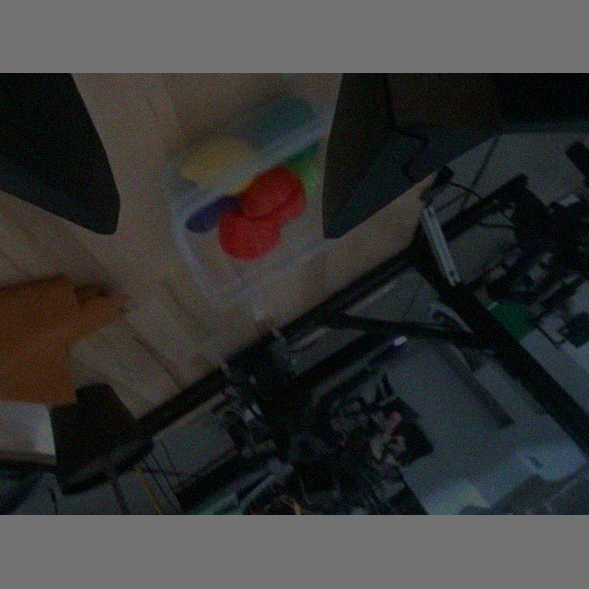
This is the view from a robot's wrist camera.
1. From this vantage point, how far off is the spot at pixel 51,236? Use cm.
Looking through the camera, the spot at pixel 51,236 is about 32.1 centimeters away.
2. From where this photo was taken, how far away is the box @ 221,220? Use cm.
From the lens, the box @ 221,220 is about 39.2 centimeters away.
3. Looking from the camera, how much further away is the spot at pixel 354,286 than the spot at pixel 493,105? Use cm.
The difference in camera distance, the spot at pixel 354,286 minus the spot at pixel 493,105, is 77.5 centimeters.
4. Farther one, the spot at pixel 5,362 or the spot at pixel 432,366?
Looking at the spot at pixel 5,362 and the spot at pixel 432,366, the one further back is the spot at pixel 432,366.
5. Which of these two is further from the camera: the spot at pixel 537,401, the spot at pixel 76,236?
Between the spot at pixel 76,236 and the spot at pixel 537,401, the one that lies farther from the camera is the spot at pixel 537,401.
